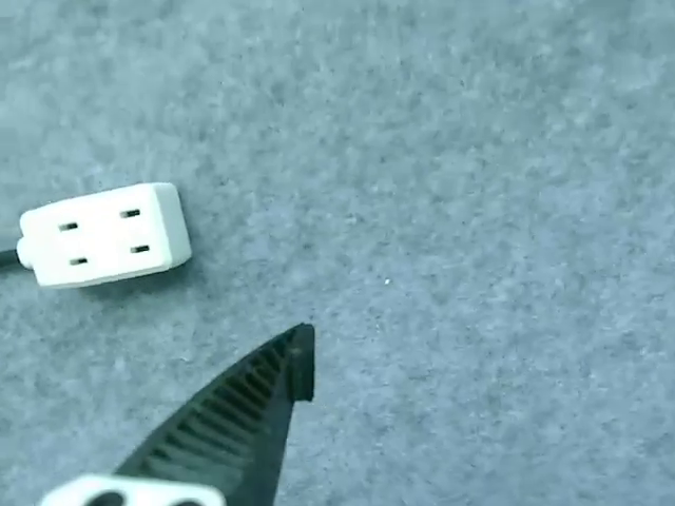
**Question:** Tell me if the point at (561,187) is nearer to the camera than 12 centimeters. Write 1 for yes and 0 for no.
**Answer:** 0

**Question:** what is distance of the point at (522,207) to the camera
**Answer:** 17.4 centimeters.

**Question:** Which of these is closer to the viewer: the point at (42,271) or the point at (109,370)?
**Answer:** The point at (42,271).

